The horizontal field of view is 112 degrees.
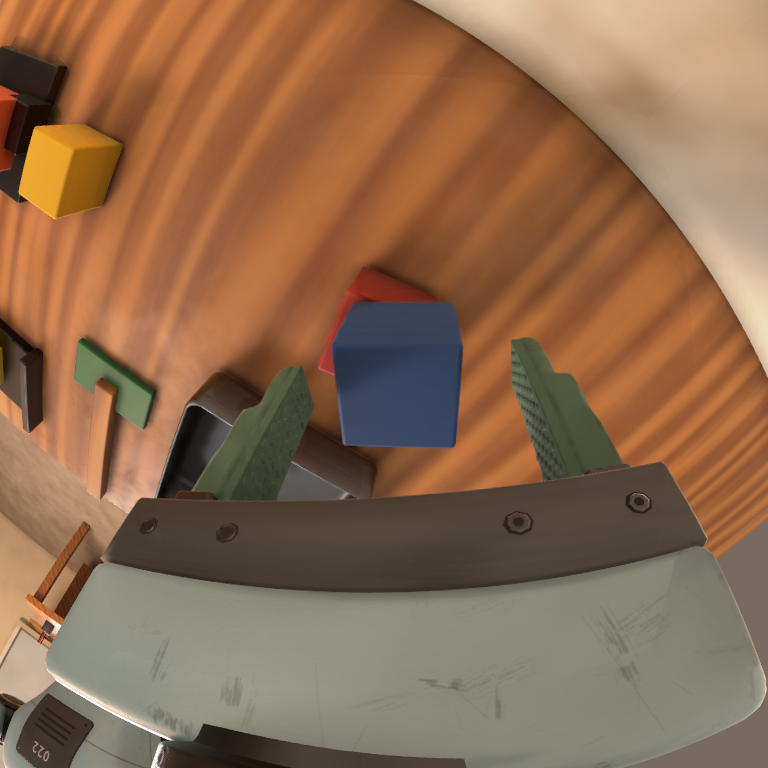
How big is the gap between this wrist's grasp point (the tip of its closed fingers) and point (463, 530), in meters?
0.099

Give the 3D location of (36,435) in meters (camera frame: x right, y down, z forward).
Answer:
(-0.437, 0.065, 0.357)

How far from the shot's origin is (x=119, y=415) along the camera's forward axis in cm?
31.6

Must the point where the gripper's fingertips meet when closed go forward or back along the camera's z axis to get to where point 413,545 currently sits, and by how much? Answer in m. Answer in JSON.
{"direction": "back", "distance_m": 0.096}

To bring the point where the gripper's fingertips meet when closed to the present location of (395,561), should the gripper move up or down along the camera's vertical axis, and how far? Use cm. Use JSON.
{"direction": "down", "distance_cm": 3.0}

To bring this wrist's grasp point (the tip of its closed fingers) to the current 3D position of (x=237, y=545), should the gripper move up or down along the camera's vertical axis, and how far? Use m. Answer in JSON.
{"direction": "down", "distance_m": 0.032}

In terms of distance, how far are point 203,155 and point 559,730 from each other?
11.05 inches

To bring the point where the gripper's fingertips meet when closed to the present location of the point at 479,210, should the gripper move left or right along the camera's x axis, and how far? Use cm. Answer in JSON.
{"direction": "right", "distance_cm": 4.6}

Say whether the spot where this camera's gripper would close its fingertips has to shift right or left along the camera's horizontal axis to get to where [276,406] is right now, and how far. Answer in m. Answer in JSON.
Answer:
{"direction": "left", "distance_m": 0.045}

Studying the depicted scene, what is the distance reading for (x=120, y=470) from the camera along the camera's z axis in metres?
0.358

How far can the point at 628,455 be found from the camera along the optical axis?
28.4 cm

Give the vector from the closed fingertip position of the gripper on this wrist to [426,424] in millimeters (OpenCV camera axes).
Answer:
(9, 20, 10)

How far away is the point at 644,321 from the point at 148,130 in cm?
35.7

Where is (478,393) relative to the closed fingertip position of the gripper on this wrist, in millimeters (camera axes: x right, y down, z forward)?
(56, 10, 115)

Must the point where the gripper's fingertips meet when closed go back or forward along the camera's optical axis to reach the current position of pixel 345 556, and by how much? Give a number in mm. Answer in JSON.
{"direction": "back", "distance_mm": 96}

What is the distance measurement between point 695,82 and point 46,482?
3.167 meters

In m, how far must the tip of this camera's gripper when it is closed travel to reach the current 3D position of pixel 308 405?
0.042

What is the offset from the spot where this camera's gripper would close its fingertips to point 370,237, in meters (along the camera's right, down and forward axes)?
(-0.017, -0.082, 0.068)

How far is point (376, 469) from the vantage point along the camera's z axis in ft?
0.992

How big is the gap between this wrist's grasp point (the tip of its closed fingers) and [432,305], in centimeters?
4.6
